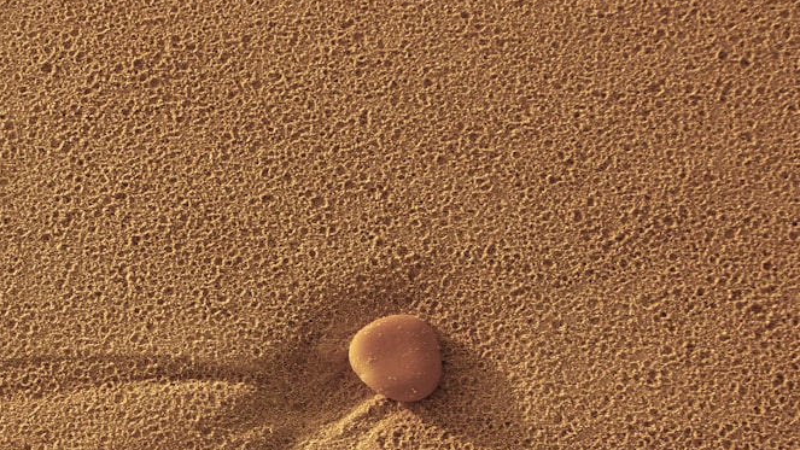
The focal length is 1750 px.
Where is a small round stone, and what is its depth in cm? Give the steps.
Position in the image: (397, 357)
Endpoints: (352, 337), (438, 377)
Apparent size = sqrt((438 - 352)^2 + (377 - 337)^2) = 95 px
Actual size: about 2.5 cm
Depth = focal length * actual size / apparent size = 1750 * 2.5 / 95 = 46.1 cm
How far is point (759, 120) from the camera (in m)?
0.480
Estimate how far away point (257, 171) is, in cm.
48.4
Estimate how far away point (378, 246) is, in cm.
47.6
